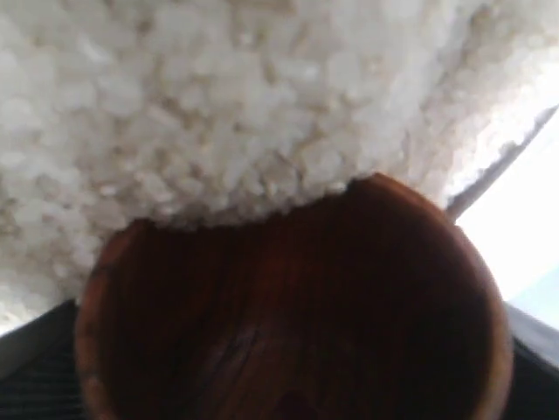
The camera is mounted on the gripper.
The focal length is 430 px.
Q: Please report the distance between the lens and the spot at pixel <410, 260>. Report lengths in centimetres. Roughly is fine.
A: Approximately 10cm
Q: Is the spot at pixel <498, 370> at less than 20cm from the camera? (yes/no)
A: Yes
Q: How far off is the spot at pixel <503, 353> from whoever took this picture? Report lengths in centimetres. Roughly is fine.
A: Approximately 7cm
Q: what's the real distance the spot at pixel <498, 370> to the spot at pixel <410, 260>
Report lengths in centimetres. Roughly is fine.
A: Approximately 3cm
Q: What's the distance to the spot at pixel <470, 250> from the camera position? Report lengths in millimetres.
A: Approximately 83mm
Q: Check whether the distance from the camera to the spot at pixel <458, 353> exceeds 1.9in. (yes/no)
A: Yes
